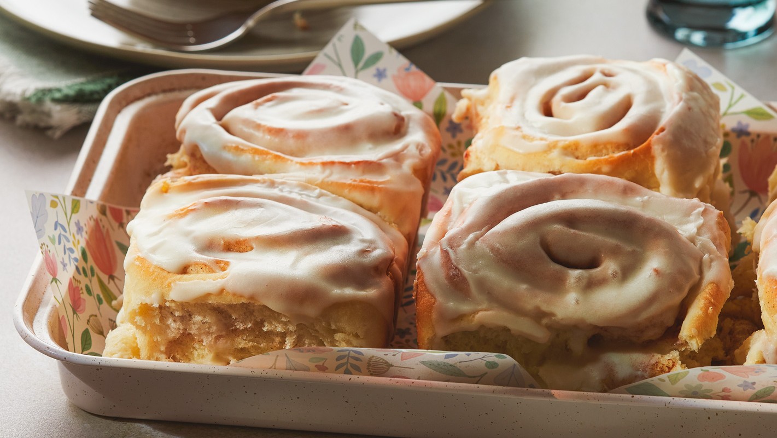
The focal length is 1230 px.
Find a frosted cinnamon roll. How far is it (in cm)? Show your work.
Pixel: (573, 275)
Endpoints: (417, 266), (730, 287)
Size in the image = √((730 − 417)² + (287 − 266)²) = 314 px
Physical size ≈ 9.0 cm
Depth = focal length × physical size / size in the image = 1230 × 9.0 / 314 = 35.3 cm
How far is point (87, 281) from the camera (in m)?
0.405
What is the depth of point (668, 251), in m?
0.354
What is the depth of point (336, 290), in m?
0.355
